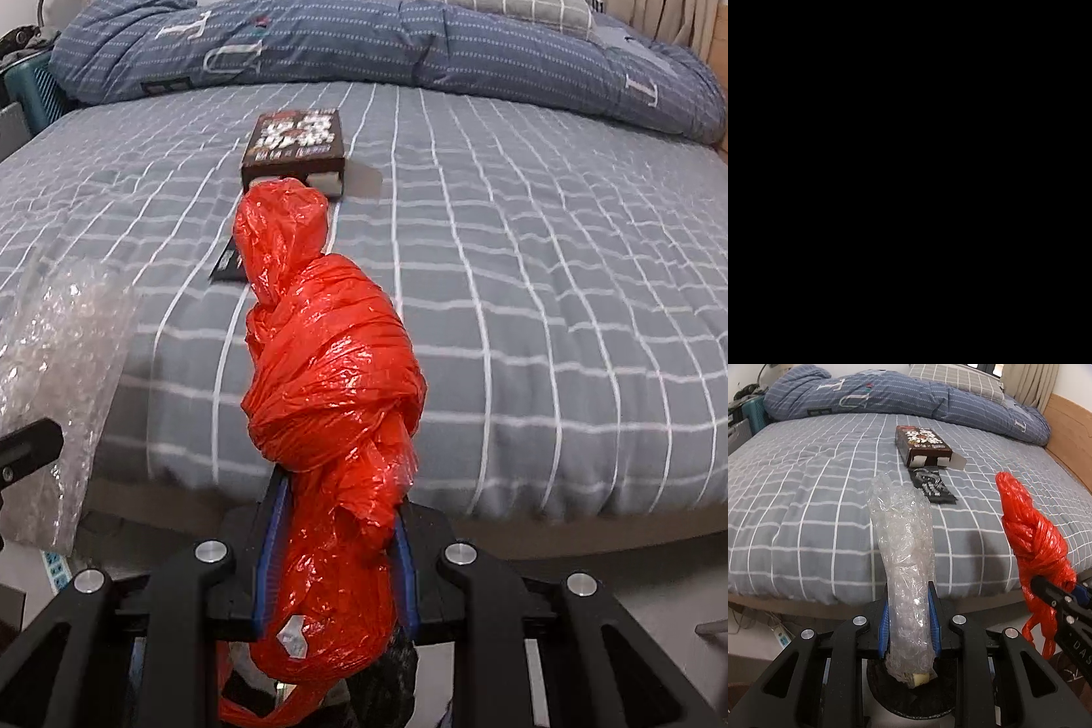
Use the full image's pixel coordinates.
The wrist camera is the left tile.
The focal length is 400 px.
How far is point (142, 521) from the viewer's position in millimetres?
395

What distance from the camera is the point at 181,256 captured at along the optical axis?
288 mm

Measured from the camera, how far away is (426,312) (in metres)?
0.240

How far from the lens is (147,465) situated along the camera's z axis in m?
0.211

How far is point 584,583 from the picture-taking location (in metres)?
0.062

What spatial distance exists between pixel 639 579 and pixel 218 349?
32.79 inches

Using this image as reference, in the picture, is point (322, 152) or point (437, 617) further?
point (322, 152)

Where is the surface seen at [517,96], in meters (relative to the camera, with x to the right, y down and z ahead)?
(0.351, -0.598, 0.713)

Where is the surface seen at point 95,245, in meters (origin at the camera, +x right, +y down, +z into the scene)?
(-0.238, -0.109, 0.293)

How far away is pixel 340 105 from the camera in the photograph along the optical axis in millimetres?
608

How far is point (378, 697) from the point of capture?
321mm

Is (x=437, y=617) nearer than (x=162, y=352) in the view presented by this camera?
Yes

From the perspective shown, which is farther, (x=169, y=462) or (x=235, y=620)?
(x=169, y=462)

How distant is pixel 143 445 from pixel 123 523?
59.3 cm

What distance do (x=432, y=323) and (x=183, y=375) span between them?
0.147m

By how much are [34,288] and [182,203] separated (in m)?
0.238

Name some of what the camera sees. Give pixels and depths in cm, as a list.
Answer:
- knotted red plastic bag (330, 370): 10.2 cm
- bubble wrap (55, 357): 13.6 cm

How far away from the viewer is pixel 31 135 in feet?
2.367
